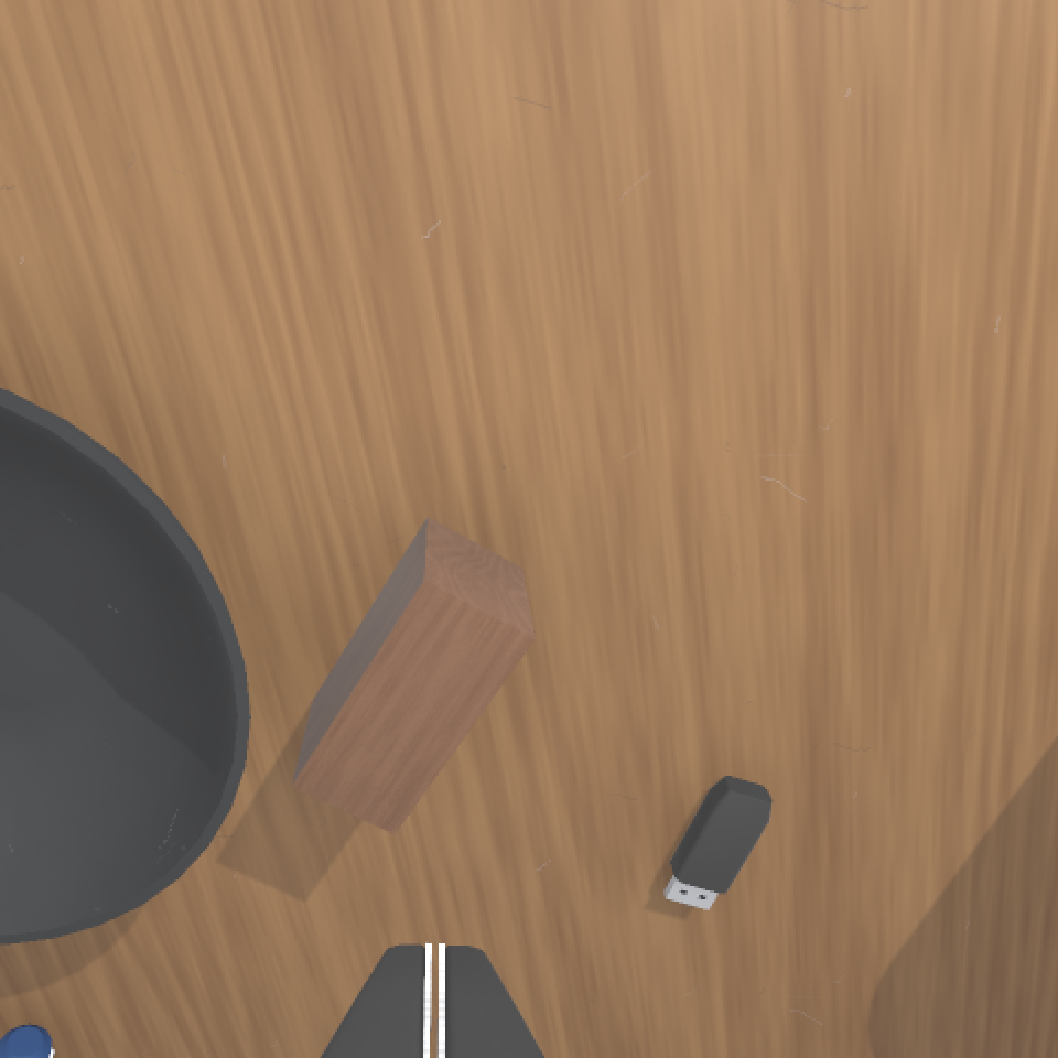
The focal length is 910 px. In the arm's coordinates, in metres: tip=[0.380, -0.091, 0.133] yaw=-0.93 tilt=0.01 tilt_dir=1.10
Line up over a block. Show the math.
Block: pixel (415, 677)
Where the gripper would land: (439, 665)
Gap right in the image ≈ -0.006 m
Gap up in the image ≈ -0.003 m
Image right, in the arm's axes = (cos(yaw), sin(yaw)) = (cos(-0.93), sin(-0.93)) = (0.598, -0.802)
Image up, in the arm's axes = (-sin(yaw), cos(yaw)) = (0.802, 0.598)
Move = gap right × image right + gap up × image up = -0.006 × (0.598, -0.802) + (-0.003) × (0.802, 0.598) = (-0.006, 0.003) m
Target = tip + move = (0.380, -0.091) + (-0.006, 0.003) = (0.374, -0.088) m
Length of the move = √((-0.006)² + 0.003²) = 0.007 m
Lined up already (within 0.02 m)? 0.007 < 0.02, so yes
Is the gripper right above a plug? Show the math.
Plug: pixel (719, 840)
Where the gripper would land: (439, 665)
Gap right in the image ≈ 0.081 m
Gap up in the image ≈ -0.074 m
Image right, in the arm's axes = (cos(yaw), sin(yaw)) = (cos(-0.93), sin(-0.93)) = (0.598, -0.802)
Image up, in the arm's axes = (-sin(yaw), cos(yaw)) = (0.802, 0.598)
Move = gap right × image right + gap up × image up = 0.081 × (0.598, -0.802) + (-0.074) × (0.802, 0.598) = (-0.011, -0.109) m
Target = tip + move = (0.380, -0.091) + (-0.011, -0.109) = (0.369, -0.200) m
Length of the move = √((-0.011)² + (-0.109)²) = 0.110 m
Lined up (within 0.02 m)? 0.110 ≥ 0.02, so no
